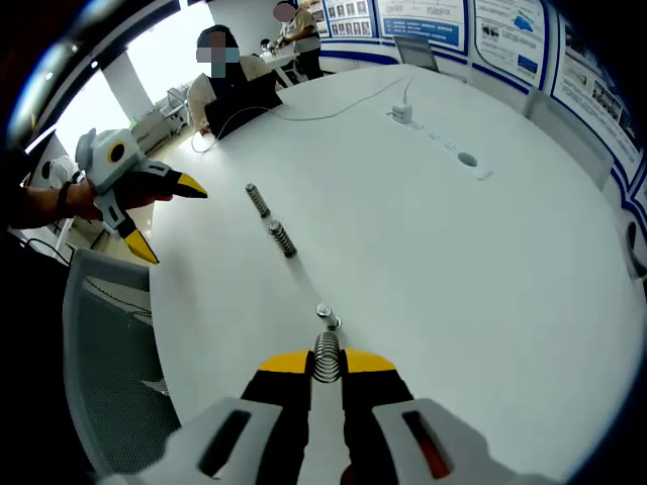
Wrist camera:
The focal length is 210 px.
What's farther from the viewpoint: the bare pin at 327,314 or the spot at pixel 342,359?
The bare pin at 327,314.

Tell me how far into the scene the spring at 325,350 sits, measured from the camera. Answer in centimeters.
Roughly 11.4 cm.

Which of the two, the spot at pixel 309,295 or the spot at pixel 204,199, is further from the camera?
The spot at pixel 204,199.

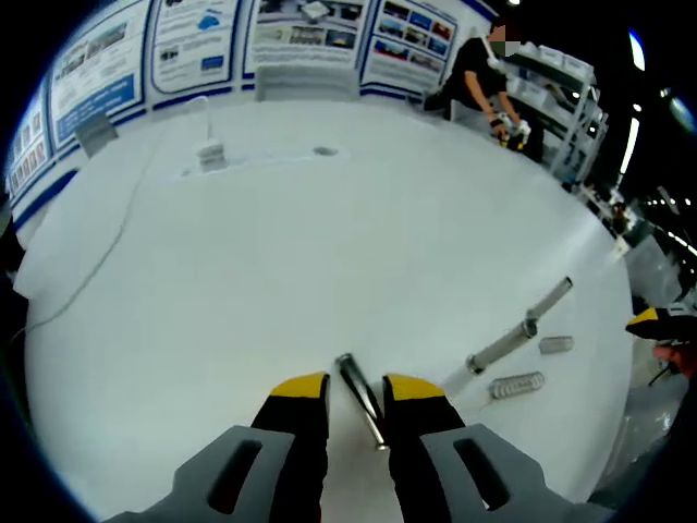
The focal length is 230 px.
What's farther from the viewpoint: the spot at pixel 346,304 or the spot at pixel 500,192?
The spot at pixel 500,192.

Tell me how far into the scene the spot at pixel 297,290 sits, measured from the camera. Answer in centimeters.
Roughly 15.6 cm.

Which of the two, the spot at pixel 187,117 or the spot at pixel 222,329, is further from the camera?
The spot at pixel 187,117.

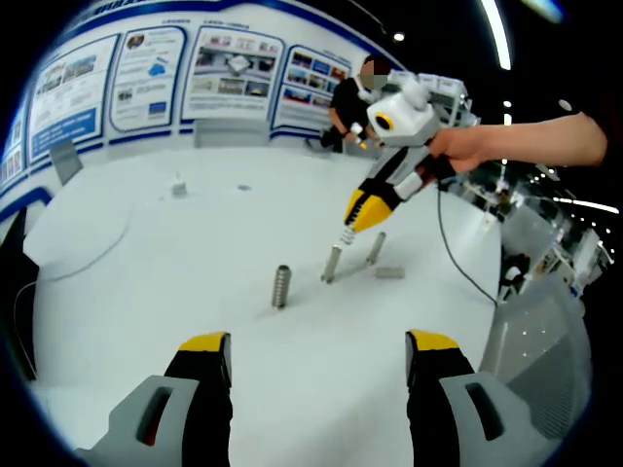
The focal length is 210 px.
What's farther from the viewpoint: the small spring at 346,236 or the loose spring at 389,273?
The loose spring.

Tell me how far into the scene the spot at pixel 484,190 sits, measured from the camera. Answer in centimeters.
Roughly 394.9 cm.

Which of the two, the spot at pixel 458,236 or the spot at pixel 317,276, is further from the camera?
The spot at pixel 458,236.

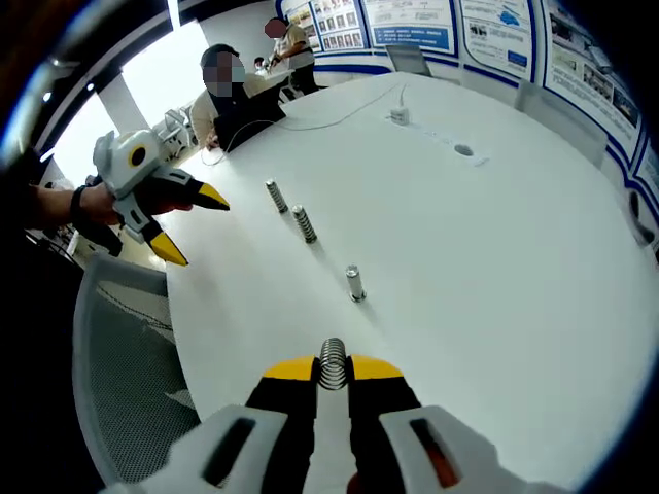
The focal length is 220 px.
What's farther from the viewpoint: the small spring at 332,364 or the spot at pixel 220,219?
The spot at pixel 220,219.

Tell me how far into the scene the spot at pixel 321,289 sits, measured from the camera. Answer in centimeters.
Roughly 23.7 cm.

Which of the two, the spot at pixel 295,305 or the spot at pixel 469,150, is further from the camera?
The spot at pixel 469,150.

